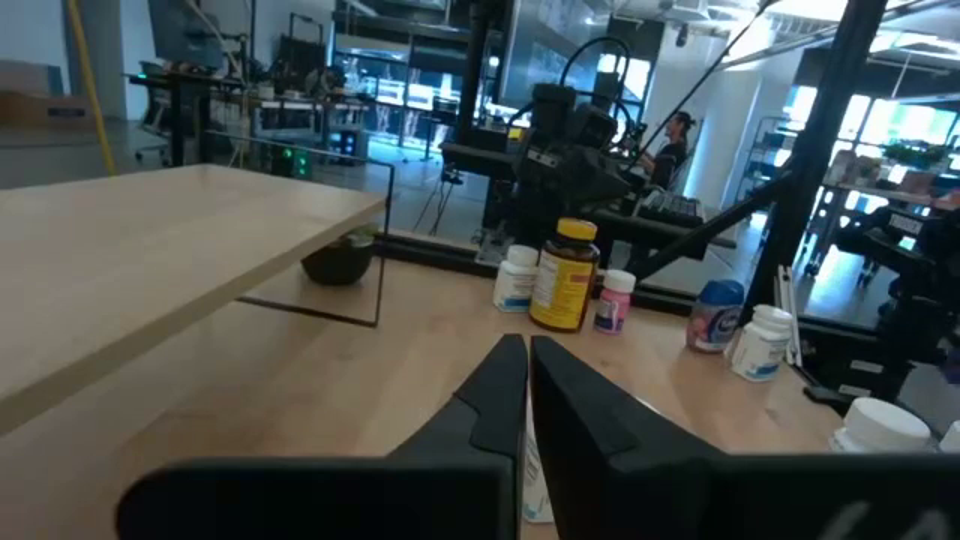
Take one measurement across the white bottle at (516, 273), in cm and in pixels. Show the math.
True size ≈ 8.7 cm
Edge pixels: (508, 310), (523, 246)
Apparent size = √((523 − 508)² + (310 − 246)²) = 66 px
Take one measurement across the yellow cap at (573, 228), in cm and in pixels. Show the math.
True size ≈ 4.6 cm
Edge pixels: (558, 226), (595, 232)
Apparent size = √((595 − 558)² + (232 − 226)²) = 37 px
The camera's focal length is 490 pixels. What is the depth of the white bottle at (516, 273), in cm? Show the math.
Depth = focal length × true size ÷ apparent size = 490 × 8.7 ÷ 66 = 64.6 cm
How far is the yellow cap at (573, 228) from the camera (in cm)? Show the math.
Depth = focal length × true size ÷ apparent size = 490 × 4.6 ÷ 37 = 60.9 cm
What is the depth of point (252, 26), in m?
4.162
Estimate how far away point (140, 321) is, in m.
0.193
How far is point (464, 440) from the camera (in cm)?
6.2
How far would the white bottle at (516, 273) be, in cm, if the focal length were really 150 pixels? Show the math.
Depth = focal length × true size ÷ apparent size = 150 × 8.7 ÷ 66 = 19.8 cm
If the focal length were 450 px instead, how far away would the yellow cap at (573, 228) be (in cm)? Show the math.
Depth = focal length × true size ÷ apparent size = 450 × 4.6 ÷ 37 = 55.9 cm
